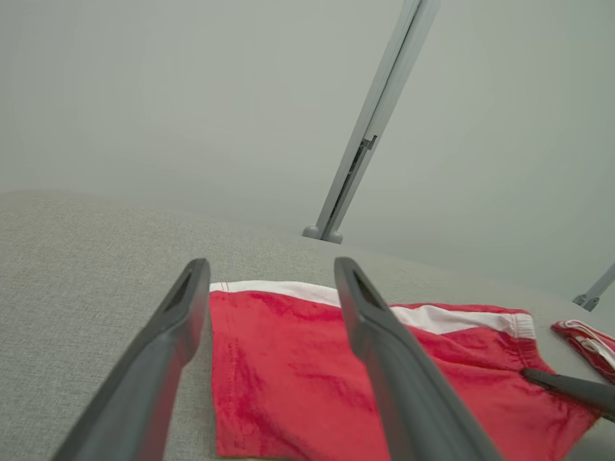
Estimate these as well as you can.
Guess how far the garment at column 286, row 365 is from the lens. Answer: Close to 23.6 centimeters.
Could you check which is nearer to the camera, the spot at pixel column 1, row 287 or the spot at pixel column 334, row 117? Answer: The spot at pixel column 1, row 287 sits closer.
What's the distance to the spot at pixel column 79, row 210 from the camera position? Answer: The depth is 37.1 centimeters.
